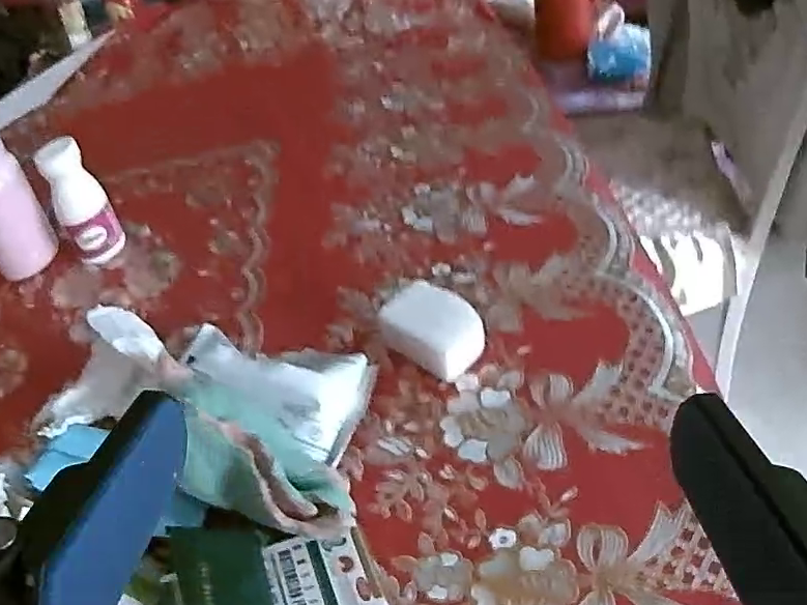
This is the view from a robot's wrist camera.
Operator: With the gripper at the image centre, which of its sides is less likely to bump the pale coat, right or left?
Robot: left
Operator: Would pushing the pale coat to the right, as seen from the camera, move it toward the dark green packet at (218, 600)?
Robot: no
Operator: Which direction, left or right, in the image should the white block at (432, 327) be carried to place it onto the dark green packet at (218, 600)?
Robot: left
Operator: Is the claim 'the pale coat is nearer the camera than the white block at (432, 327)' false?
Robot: yes
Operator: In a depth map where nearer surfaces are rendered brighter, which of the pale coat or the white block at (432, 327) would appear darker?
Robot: the pale coat
